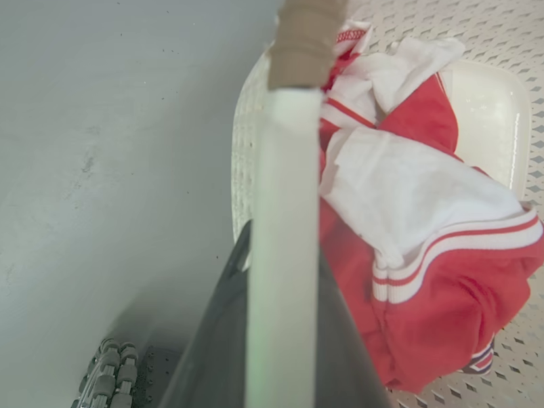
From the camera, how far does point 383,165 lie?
186 mm

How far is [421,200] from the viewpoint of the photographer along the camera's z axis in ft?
0.591

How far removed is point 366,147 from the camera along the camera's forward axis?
0.626 ft

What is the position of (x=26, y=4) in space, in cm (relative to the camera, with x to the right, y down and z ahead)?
(-26.8, -21.8, 35.8)

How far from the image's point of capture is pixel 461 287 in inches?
7.28

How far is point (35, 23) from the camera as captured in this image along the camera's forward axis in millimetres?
363

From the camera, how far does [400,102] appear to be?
237 mm

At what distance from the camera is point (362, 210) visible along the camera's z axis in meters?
0.178

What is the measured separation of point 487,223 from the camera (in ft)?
0.586

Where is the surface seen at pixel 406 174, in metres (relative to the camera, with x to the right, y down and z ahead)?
(0.076, -0.017, 0.185)

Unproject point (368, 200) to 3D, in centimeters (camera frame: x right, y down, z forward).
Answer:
(5.3, -0.2, 18.0)

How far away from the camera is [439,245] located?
177 mm
